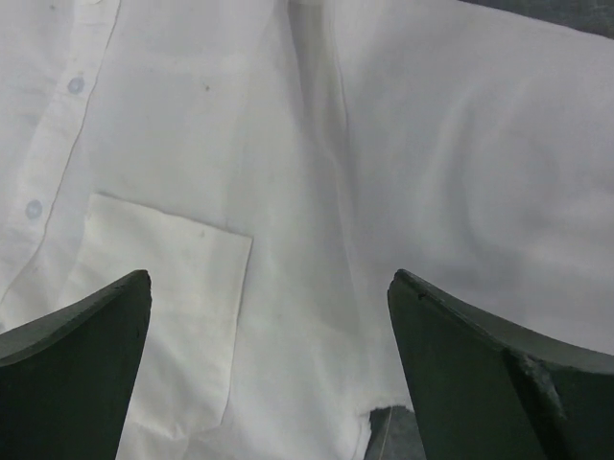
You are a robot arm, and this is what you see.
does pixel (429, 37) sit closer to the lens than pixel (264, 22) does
Yes.
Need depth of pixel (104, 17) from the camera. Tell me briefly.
The distance between the lens and pixel (104, 17) is 262 millimeters.
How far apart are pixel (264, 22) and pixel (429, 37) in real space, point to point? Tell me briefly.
The direct distance between pixel (264, 22) and pixel (429, 37) works out to 93 millimeters.
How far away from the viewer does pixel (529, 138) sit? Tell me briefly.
Pixel (529, 138) appears at a camera distance of 187 millimeters.
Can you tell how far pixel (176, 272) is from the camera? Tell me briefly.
In this image, the depth of pixel (176, 272) is roughly 225 millimeters.
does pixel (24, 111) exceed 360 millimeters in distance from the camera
No.
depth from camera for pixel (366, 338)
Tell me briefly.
The estimated depth of pixel (366, 338) from the camera is 199 millimeters.
